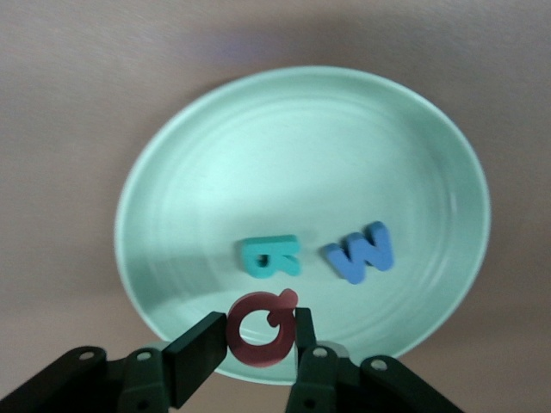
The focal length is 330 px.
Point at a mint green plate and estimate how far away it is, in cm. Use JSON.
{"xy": [312, 152], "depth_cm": 18.0}
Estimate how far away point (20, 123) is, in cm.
16.5
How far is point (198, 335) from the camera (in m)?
0.129
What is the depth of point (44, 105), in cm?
16.3
